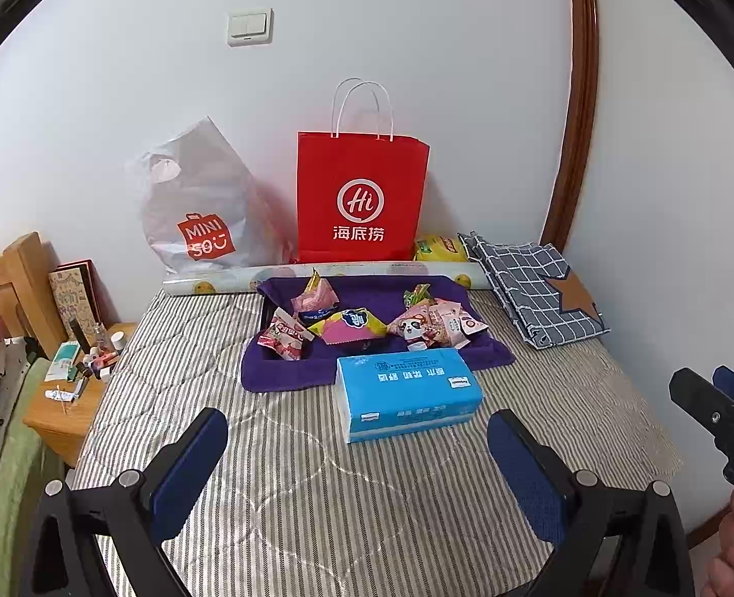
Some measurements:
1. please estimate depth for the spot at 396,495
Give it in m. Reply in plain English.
Measured from the camera, the spot at 396,495 is 0.275 m away.
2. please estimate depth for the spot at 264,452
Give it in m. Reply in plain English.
Measured from the camera, the spot at 264,452 is 0.301 m away.
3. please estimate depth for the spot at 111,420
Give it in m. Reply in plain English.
Measured from the camera, the spot at 111,420 is 0.287 m away.
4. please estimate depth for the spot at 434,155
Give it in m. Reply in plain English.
Measured from the camera, the spot at 434,155 is 0.651 m away.
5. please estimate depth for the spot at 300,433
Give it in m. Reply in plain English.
Measured from the camera, the spot at 300,433 is 0.328 m away.
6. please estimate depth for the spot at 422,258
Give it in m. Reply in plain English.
Measured from the camera, the spot at 422,258 is 0.648 m away.
